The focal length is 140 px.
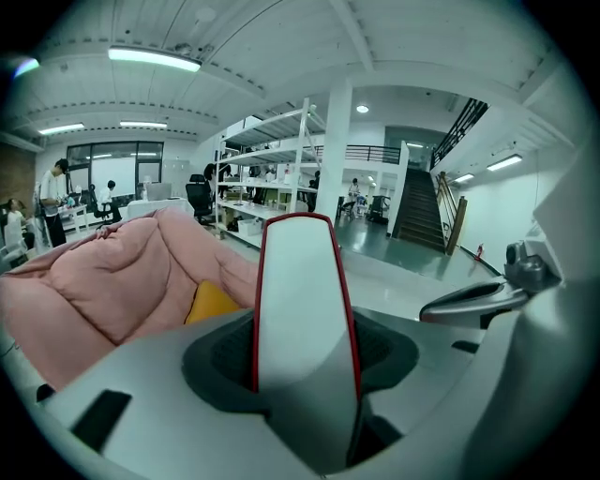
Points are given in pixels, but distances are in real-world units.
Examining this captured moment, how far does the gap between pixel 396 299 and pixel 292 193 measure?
5.407 ft

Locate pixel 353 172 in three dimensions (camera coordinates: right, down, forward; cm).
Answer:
(246.2, -306.2, 588.4)

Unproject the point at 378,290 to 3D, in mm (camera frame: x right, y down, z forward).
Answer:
(936, 602, 1515)

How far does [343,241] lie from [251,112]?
10.846 ft

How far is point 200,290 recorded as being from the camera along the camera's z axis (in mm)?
381

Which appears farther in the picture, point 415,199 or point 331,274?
point 415,199

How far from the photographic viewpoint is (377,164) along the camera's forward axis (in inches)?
215.12

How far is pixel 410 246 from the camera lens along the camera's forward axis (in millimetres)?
2434

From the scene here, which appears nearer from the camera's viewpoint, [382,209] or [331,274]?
[331,274]

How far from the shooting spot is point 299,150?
4.273 ft

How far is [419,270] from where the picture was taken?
1.477 metres

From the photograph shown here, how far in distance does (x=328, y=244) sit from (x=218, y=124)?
481.9 cm

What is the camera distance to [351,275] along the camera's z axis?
1800 mm

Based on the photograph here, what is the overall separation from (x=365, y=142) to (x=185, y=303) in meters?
7.745

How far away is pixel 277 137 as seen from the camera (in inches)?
78.95

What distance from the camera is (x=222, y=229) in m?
2.362

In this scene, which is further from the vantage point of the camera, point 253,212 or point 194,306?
point 253,212

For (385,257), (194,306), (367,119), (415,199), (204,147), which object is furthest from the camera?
(367,119)

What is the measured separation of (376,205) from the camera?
4928mm

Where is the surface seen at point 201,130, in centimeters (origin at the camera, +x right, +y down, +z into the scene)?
(-308.5, -341.7, 322.7)

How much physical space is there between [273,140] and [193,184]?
1974 mm

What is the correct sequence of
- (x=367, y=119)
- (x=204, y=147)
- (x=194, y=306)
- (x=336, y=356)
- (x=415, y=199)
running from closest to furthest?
(x=336, y=356) < (x=194, y=306) < (x=415, y=199) < (x=204, y=147) < (x=367, y=119)

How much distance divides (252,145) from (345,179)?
4839 mm
